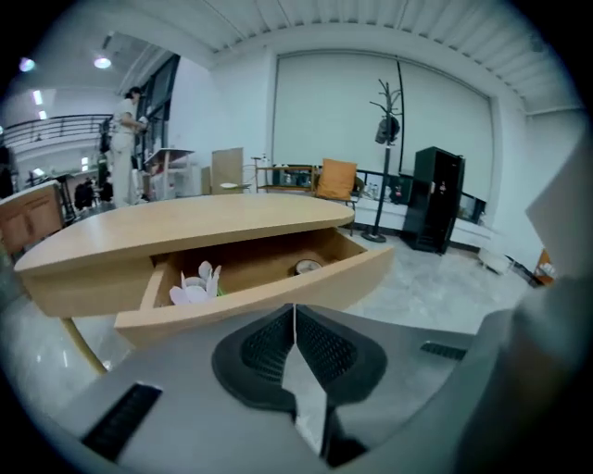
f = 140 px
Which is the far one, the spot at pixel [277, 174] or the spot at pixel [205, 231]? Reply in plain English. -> The spot at pixel [277, 174] is further away.
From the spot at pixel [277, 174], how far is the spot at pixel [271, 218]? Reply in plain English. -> Estimated: 2.15 metres.
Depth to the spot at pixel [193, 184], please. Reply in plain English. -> The spot at pixel [193, 184] sits about 2.03 metres away.
